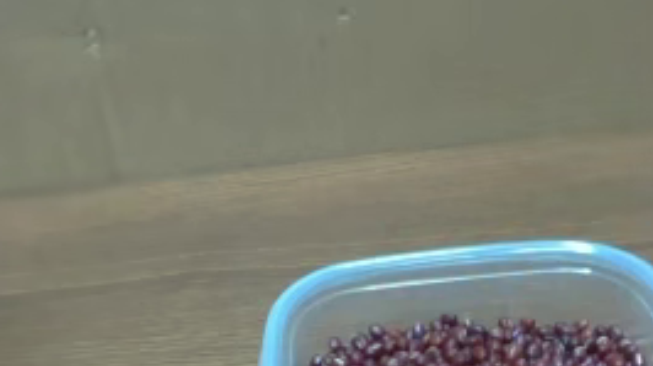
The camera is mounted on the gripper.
depth reading for the spot at pixel [587, 187]: 538 millimeters
d(the spot at pixel [592, 138], the spot at pixel [460, 13]): 139 millimeters
range to the spot at pixel [529, 33]: 598 millimeters
the spot at pixel [126, 340] depth from viewpoint: 438 millimeters
sensor-to-spot at pixel [332, 202] distance: 561 millimeters
camera range to the spot at pixel [592, 138]: 611 millimeters
the spot at pixel [460, 13] distance to camera: 591 millimeters
depth of the spot at pixel [565, 126]: 629 millimeters
